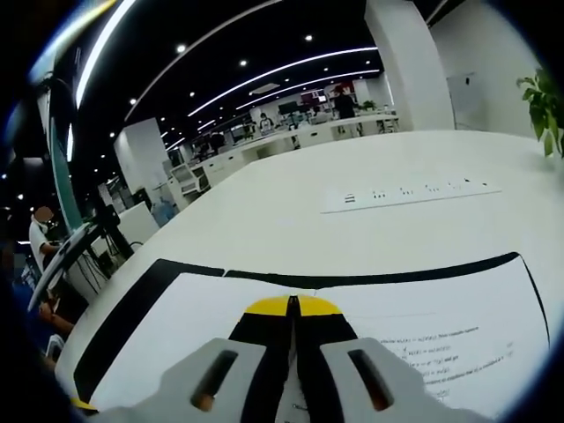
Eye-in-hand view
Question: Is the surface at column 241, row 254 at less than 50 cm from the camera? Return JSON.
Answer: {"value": true}

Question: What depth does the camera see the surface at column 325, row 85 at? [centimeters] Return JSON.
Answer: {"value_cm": 506.8}

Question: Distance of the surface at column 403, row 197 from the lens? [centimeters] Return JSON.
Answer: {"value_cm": 21.2}

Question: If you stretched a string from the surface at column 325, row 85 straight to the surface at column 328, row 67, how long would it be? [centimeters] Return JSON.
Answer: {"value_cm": 68.1}

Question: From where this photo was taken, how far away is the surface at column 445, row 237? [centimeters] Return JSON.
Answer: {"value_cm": 13.0}

